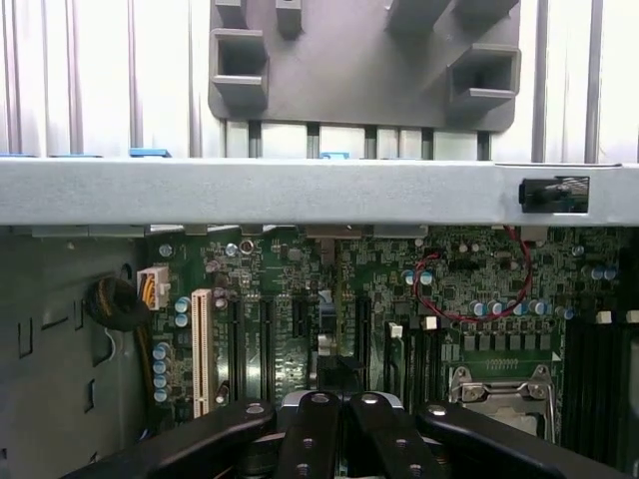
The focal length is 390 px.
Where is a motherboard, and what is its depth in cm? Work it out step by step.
Location: (276, 299)
Edge pixels: (152, 328), (564, 334)
Apparent size = √((564 - 152)² + (334 - 328)²) = 412 px
Physical size ≈ 27.3 cm
Distance = focal length · physical size / apparent size = 390 · 27.3 / 412 = 25.8 cm
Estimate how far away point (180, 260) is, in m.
0.249
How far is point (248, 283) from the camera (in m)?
0.252
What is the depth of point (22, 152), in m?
0.259
